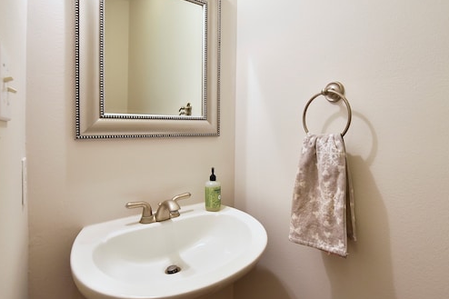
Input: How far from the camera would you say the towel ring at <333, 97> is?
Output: 80.5 cm
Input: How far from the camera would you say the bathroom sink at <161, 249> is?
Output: 88.4 cm
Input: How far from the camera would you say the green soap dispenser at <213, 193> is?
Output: 99.0 cm
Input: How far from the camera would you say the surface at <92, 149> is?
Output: 85.3 cm
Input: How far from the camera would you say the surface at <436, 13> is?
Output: 64.2 cm
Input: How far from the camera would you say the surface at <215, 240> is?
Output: 96.0 cm
